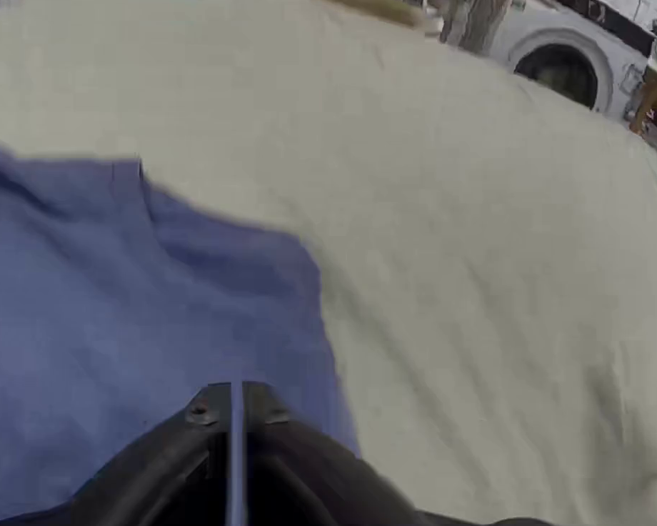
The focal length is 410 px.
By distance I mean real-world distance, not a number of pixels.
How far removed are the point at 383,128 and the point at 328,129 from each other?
7.5 cm

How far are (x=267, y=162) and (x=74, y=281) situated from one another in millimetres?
187

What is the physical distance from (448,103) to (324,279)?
40.8 cm

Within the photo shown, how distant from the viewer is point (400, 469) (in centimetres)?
20.9

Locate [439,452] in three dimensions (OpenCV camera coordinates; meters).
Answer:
(0.068, 0.110, 0.221)

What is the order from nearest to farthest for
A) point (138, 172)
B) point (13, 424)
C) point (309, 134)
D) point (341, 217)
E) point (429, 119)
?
point (13, 424) → point (138, 172) → point (341, 217) → point (309, 134) → point (429, 119)

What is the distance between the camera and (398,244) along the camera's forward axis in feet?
1.042

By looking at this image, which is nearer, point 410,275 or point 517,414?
point 517,414

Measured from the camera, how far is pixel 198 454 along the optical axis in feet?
0.272

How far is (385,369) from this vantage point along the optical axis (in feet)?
0.806

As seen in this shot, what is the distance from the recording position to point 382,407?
0.751ft

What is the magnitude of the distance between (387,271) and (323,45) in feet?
1.444

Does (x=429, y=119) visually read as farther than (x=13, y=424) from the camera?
Yes

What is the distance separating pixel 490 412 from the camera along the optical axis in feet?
0.811

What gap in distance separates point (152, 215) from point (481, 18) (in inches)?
58.04

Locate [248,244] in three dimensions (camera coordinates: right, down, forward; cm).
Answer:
(-5.3, -1.2, 26.8)

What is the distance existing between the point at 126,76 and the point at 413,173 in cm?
31.5

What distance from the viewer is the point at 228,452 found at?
0.089m

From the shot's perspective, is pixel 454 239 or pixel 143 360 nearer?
pixel 143 360

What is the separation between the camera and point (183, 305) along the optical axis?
0.225 m

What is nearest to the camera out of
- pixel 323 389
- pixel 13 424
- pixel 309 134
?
pixel 13 424

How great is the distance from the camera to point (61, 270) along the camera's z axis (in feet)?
0.677

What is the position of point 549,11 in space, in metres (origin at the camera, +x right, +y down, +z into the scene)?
(0.771, -0.755, 1.052)
